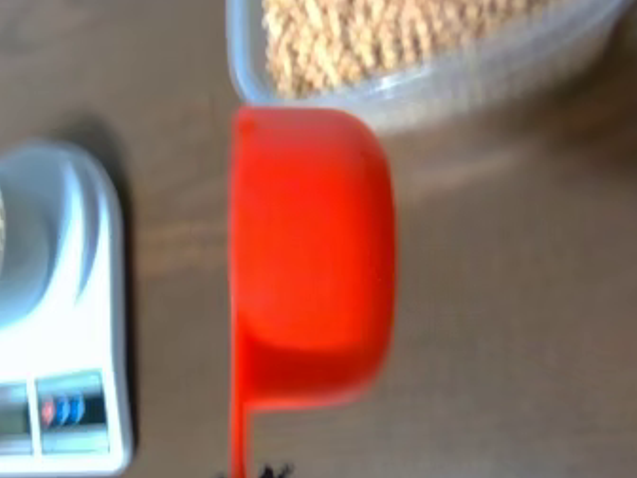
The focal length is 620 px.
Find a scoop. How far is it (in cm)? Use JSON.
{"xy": [311, 196], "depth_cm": 10.3}
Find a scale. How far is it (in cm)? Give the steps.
Position in the image: (46, 393)
Opposite edges: (36, 143), (51, 476)
Apparent size = √((51 − 36)² + (476 − 143)²) = 333 px
Actual size ≈ 22.1 cm
Distance from the camera = focal length × actual size / apparent size = 620 × 22.1 / 333 = 41.1 cm
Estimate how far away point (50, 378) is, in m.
0.400
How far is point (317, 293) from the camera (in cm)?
10.3
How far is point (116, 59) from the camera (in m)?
0.435
